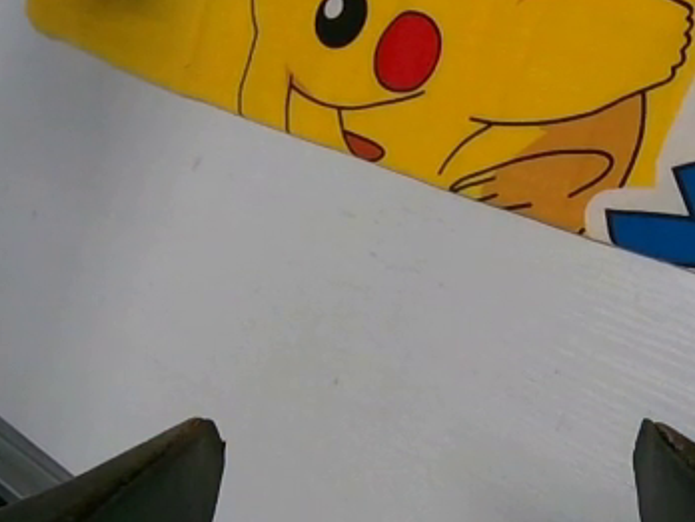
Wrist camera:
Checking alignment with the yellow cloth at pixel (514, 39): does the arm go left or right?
right
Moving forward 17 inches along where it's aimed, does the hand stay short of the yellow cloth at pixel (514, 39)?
no
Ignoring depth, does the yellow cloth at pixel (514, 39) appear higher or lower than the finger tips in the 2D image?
higher
